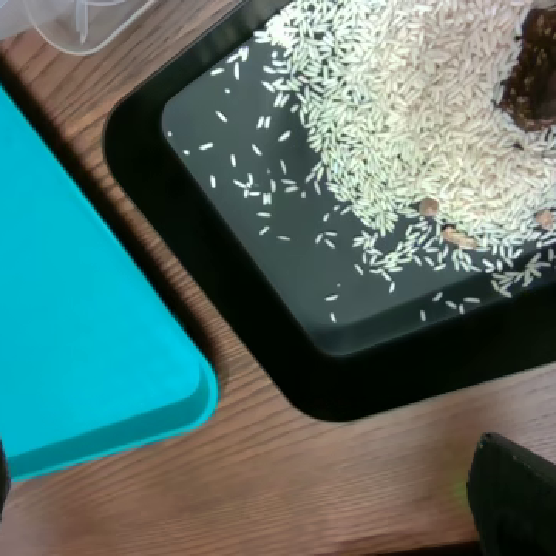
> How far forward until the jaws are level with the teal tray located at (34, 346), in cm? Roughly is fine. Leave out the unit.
22
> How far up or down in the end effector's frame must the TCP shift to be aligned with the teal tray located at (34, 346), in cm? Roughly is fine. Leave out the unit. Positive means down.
11
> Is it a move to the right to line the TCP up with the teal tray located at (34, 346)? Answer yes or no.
No.
